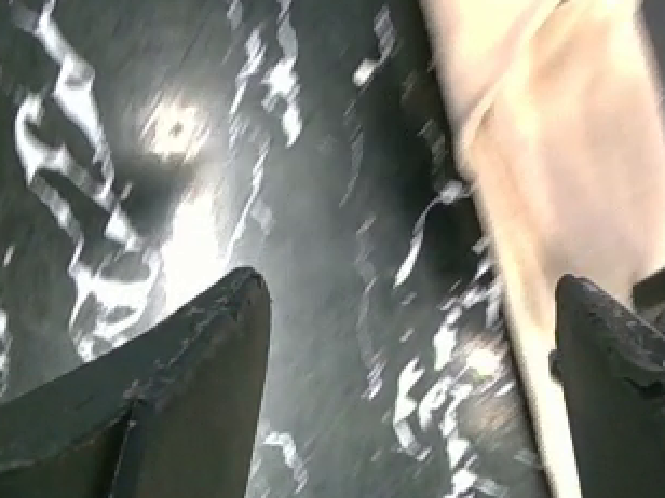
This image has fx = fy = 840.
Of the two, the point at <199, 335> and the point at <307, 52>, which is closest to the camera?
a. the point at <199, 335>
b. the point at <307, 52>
a.

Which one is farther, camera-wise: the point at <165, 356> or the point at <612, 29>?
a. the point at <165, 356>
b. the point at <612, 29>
b.

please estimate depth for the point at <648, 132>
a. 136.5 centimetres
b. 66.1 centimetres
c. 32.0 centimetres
c.

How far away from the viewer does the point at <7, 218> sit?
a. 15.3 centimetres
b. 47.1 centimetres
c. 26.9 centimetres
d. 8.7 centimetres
c.

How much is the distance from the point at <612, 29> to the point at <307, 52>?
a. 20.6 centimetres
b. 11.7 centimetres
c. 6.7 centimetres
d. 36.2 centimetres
b.

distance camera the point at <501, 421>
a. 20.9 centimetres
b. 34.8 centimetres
b.

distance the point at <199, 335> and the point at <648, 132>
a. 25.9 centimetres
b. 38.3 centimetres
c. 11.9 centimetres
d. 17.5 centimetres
a.

